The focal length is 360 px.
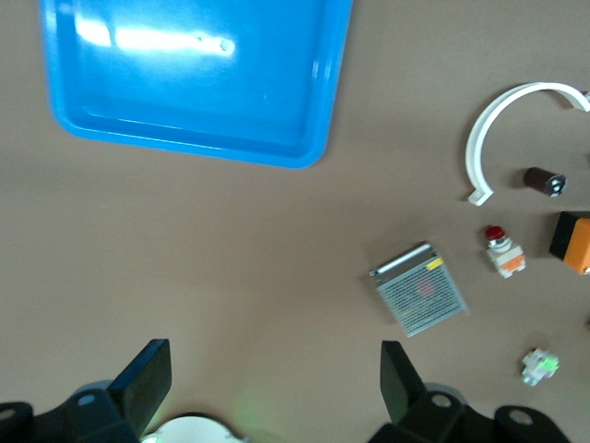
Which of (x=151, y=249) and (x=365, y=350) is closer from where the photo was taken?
(x=151, y=249)

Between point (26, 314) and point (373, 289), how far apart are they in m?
0.550

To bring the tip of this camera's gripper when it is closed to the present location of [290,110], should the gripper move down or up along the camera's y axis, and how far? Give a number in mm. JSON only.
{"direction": "up", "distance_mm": 210}

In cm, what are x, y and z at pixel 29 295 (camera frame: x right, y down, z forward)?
(-41.5, 10.8, 54.6)

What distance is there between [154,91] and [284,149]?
6.97 inches

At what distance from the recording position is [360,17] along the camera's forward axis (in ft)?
1.391

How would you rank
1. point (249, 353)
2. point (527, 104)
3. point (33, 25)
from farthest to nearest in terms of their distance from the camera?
point (249, 353) → point (527, 104) → point (33, 25)

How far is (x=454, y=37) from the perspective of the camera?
0.436 metres

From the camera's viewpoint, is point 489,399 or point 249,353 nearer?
point 249,353

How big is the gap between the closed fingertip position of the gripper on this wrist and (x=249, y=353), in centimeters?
47.4

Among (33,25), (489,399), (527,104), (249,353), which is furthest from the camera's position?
(489,399)

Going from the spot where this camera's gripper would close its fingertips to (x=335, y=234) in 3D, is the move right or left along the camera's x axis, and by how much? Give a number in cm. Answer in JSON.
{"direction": "right", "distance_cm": 6.5}

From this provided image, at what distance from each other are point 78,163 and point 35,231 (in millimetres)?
127

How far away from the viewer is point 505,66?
451mm

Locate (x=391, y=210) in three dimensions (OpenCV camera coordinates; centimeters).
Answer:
(13.5, -2.1, 51.8)

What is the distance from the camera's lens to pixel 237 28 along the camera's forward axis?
421 mm

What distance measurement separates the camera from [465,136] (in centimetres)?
48.2

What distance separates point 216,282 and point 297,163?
229mm

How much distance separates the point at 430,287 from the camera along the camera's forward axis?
52.5 cm

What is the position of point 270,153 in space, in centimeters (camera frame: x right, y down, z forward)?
(-3.5, -9.1, 45.4)

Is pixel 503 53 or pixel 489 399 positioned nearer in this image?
pixel 503 53

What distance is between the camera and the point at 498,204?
1.711 ft

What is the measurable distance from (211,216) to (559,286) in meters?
0.567

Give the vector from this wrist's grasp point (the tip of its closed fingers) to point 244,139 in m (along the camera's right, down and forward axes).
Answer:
(-0.059, -0.174, 0.304)

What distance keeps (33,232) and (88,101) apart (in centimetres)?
21.2

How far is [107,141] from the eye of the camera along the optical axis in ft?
1.438

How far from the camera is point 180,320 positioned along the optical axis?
22.63 inches
